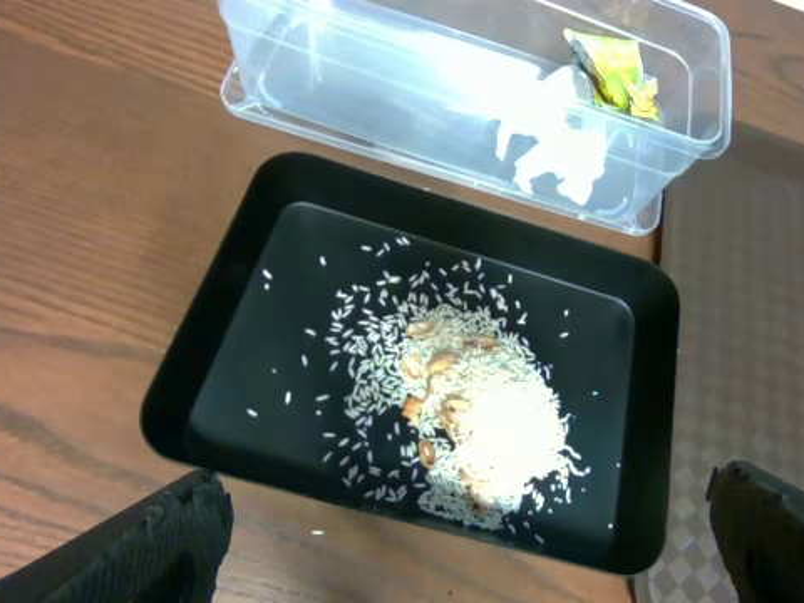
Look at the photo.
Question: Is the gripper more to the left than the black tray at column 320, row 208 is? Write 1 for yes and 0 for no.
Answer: 0

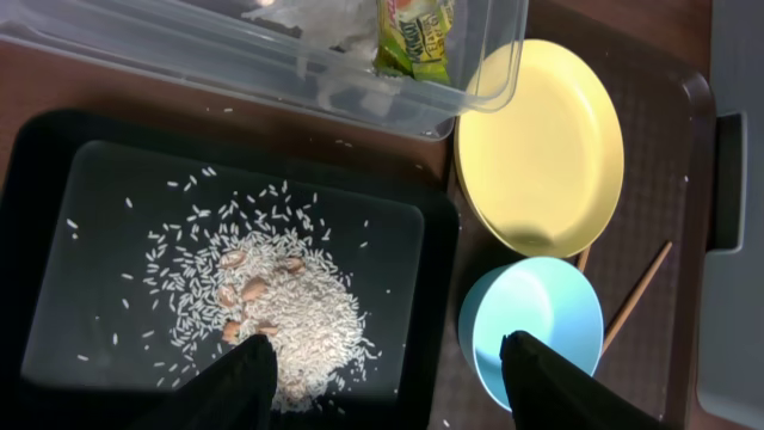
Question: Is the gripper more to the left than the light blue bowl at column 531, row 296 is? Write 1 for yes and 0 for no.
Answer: 1

